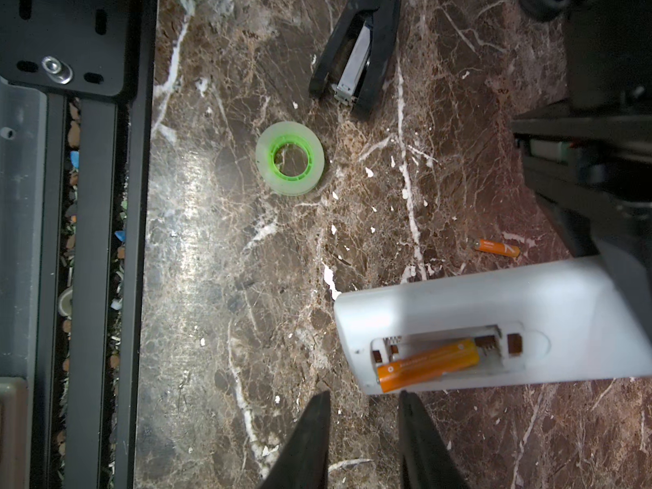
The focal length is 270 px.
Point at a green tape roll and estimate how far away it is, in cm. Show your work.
Location: (285, 132)
Opposite edges: (256, 158), (324, 158)
Span in pixels = 324 - 256 = 68 px
True span ≈ 5.0 cm
Depth = focal length · true span / span in pixels = 270 · 5.0 / 68 = 19.9 cm
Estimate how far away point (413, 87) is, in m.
0.242
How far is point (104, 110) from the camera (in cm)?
19.0
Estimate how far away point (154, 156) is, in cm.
19.8
